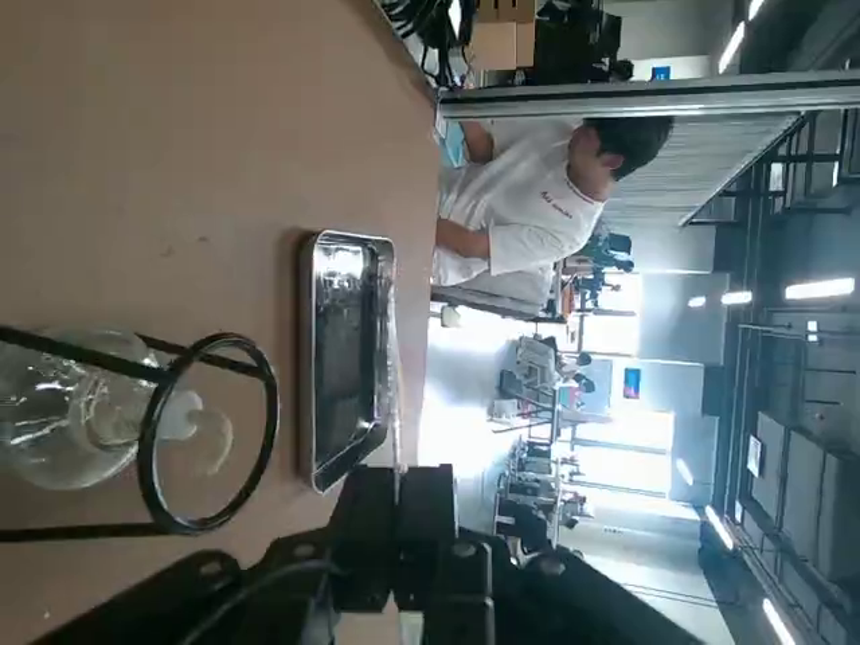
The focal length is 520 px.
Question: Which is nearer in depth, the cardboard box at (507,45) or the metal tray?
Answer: Of the cardboard box at (507,45) and the metal tray, the shallower in depth is the metal tray.

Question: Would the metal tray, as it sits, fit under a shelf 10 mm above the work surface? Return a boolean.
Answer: false

